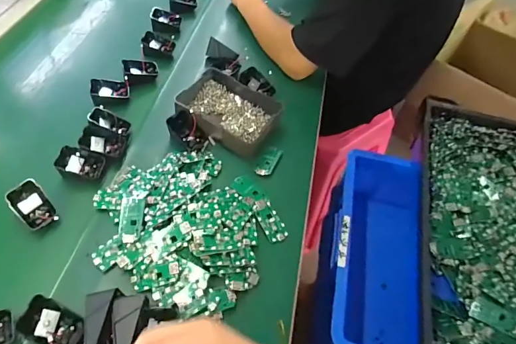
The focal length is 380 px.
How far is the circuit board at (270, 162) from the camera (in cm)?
62.0
